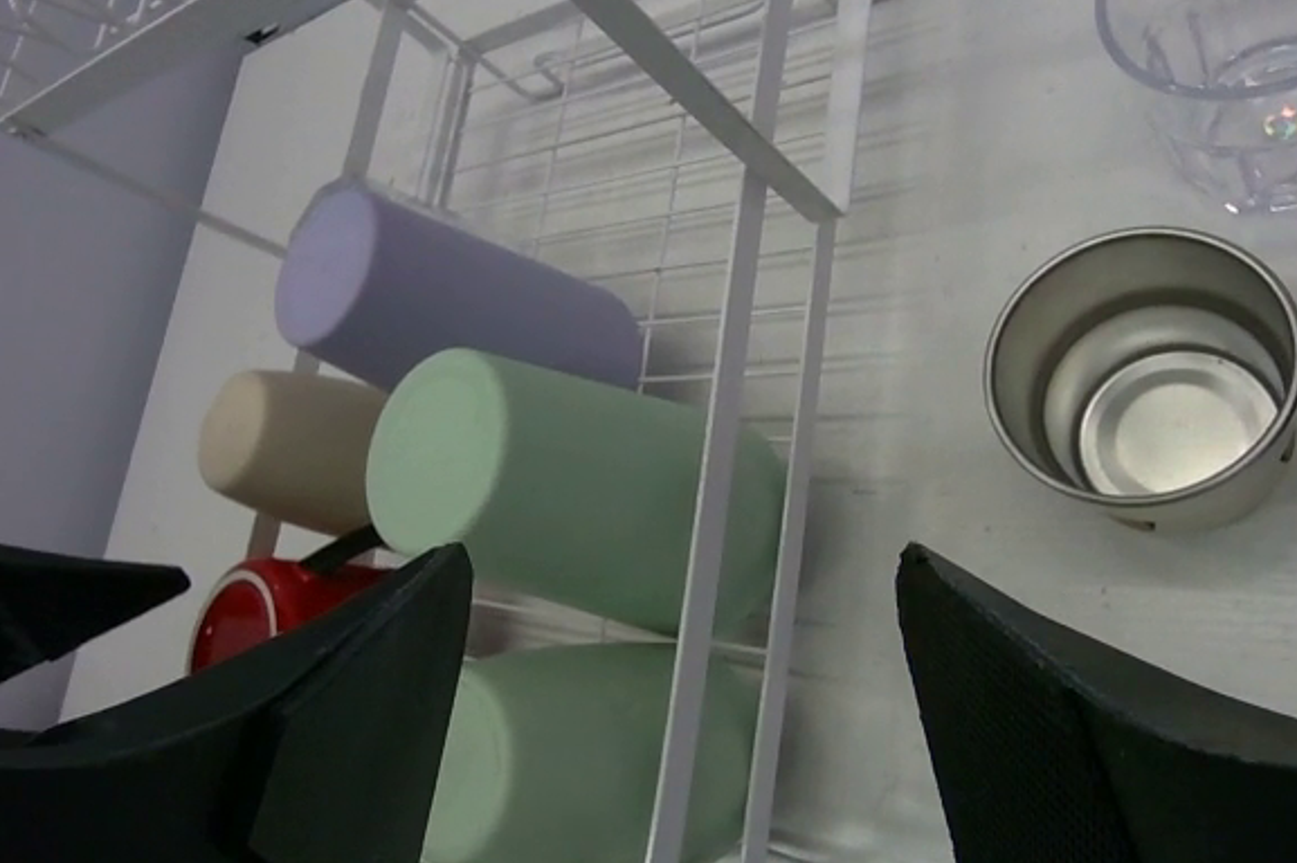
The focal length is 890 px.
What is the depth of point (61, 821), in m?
0.05
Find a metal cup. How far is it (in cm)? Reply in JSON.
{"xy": [1147, 362], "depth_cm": 30.1}
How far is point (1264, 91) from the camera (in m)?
0.24
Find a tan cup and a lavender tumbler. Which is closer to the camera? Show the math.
Tan cup: at (282, 432), depth ≈ 35.3 cm
Lavender tumbler: at (383, 286), depth ≈ 29.2 cm
Depths: 29.2 < 35.3
Answer: lavender tumbler
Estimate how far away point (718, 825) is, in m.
0.28
